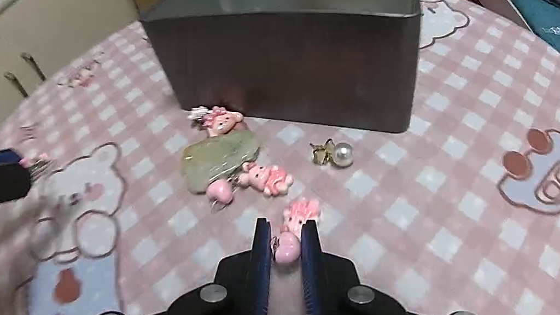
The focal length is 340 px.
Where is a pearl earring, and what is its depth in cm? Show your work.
Pixel: (337, 153)
Opposite edges: (312, 150), (353, 156)
Size in the image = sqrt((353 - 312)^2 + (156 - 150)^2) = 41 px
Physical size ≈ 2.1 cm
Distance = focal length * physical size / size in the image = 340 * 2.1 / 41 = 17.4 cm
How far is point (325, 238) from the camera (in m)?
0.14
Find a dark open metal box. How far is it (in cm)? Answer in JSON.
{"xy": [296, 36], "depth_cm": 14.2}
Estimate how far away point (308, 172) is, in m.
0.16
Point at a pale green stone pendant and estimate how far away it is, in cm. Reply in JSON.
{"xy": [219, 159], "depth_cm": 16.9}
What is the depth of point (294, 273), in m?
0.13
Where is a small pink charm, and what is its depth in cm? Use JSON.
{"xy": [287, 248], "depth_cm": 13.3}
